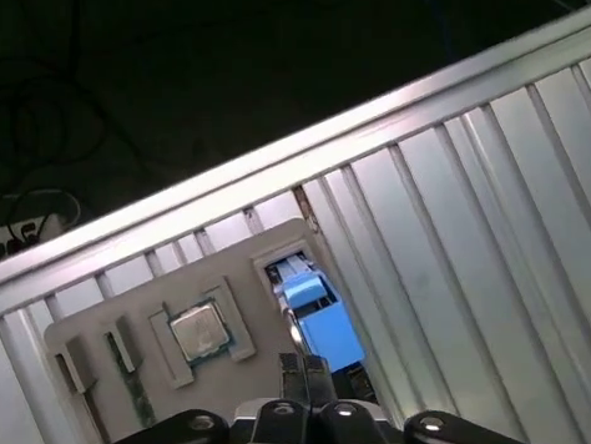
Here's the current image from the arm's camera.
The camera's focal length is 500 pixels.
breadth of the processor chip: 0.033m
